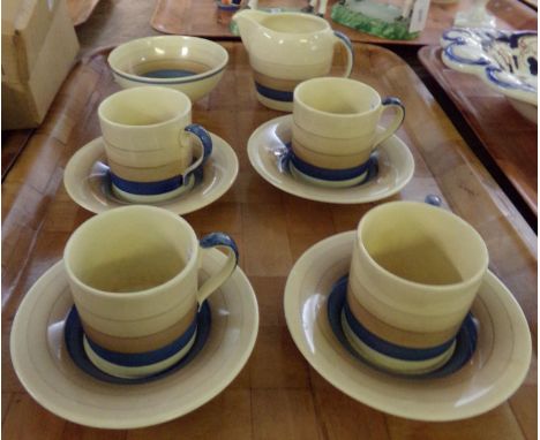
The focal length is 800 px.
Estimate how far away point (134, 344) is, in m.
0.378
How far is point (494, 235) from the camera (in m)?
0.493
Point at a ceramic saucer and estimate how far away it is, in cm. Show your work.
Position in the image: (140, 397)
Edges: (15, 368), (253, 344)
Size in pixels = sqrt((253 - 15)^2 + (368 - 344)^2) = 239 px
Physical size: about 11.2 cm
Distance from the camera = focal length * physical size / size in pixels = 800 * 11.2 / 239 = 37.5 cm
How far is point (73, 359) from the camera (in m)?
0.387
